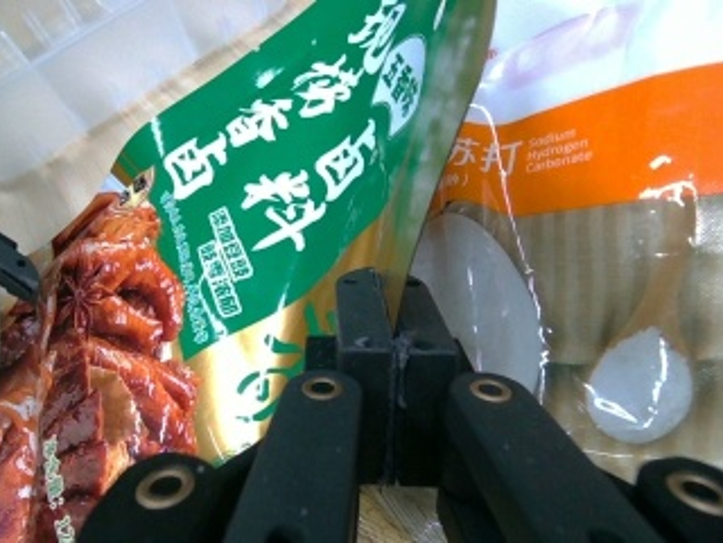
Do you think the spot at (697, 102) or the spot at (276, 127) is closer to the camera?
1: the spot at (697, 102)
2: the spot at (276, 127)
1: the spot at (697, 102)
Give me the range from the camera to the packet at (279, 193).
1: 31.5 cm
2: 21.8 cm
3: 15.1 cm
3: 15.1 cm
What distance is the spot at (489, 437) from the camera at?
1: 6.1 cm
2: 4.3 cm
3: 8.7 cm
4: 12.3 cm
1: 6.1 cm
